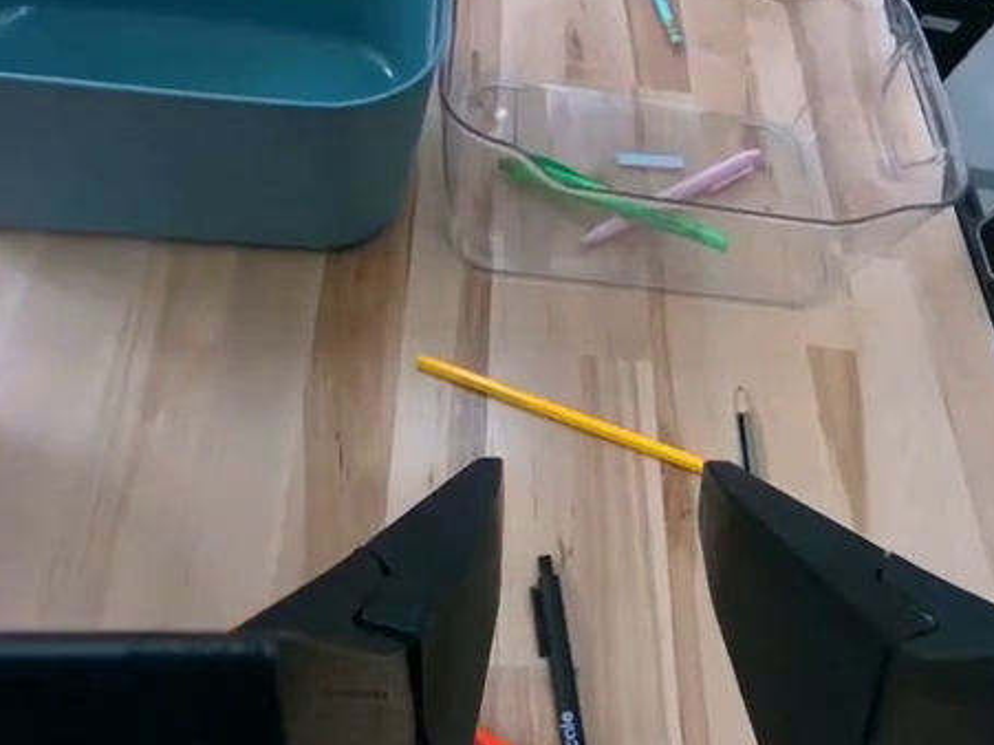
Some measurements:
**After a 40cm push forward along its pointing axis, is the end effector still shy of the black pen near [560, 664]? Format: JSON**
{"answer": false}

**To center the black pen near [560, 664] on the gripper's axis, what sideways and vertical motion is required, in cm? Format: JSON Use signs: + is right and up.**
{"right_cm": -0.6, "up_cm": -16.6}

